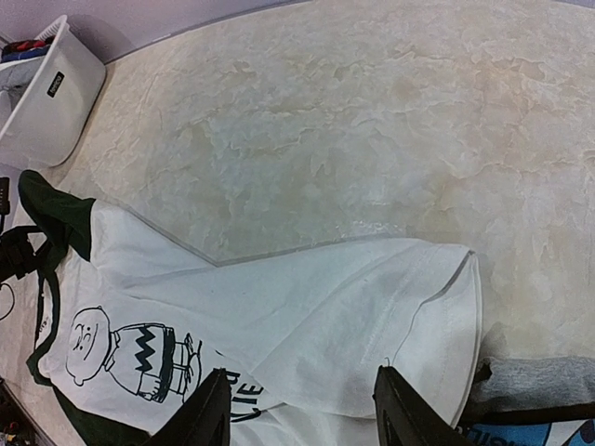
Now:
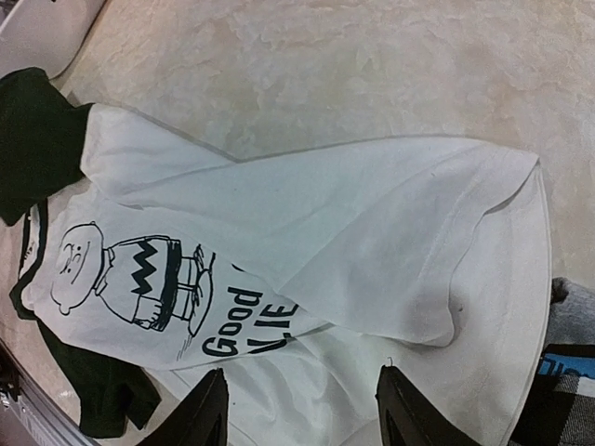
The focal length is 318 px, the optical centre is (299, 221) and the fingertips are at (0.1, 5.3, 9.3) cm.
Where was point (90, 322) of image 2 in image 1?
[102, 393]
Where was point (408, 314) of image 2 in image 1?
[350, 395]
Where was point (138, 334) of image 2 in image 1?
[141, 404]
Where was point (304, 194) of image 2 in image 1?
[266, 296]
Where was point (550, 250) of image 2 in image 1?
[480, 332]
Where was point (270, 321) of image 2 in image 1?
[243, 397]
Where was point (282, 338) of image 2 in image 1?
[252, 412]
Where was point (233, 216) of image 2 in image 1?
[213, 311]
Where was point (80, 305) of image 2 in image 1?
[92, 378]
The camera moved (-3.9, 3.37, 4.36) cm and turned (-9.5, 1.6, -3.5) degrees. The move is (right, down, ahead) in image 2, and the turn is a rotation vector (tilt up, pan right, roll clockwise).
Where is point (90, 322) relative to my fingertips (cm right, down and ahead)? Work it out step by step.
Same point in image 1: (102, 393)
Lens distortion: too large to triangulate
Estimated depth ≈ 24.3 cm
Right of the camera ≈ -19.5 cm
Down from the camera ≈ 9.5 cm
From the fingertips = (right, down, depth) - fingertips = (-19.5, 9.5, 24.3) - (0.1, 5.3, 9.3) = (-19.6, 4.2, 15.0) cm
Between the fingers? no
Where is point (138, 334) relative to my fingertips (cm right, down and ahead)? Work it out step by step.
Same point in image 1: (141, 404)
Lens distortion: too large to triangulate
Estimated depth ≈ 23.3 cm
Right of the camera ≈ -13.6 cm
Down from the camera ≈ 9.5 cm
From the fingertips = (right, down, depth) - fingertips = (-13.6, 9.5, 23.3) - (0.1, 5.3, 9.3) = (-13.7, 4.2, 14.0) cm
Between the fingers? no
